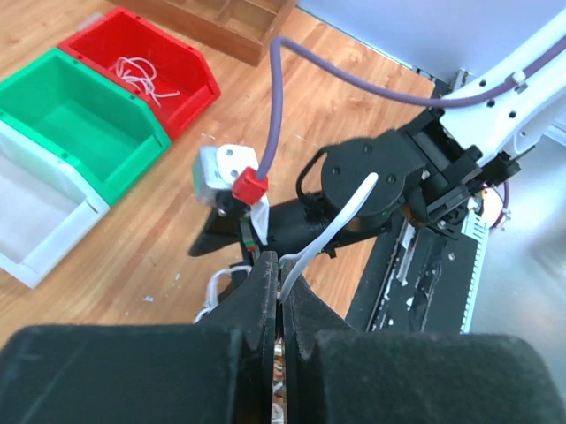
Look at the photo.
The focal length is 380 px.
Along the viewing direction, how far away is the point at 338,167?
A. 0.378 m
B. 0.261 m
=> B
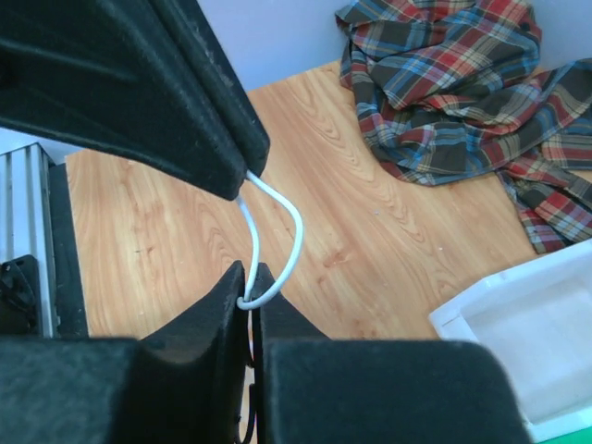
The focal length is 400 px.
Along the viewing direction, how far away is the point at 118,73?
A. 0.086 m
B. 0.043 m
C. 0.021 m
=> A
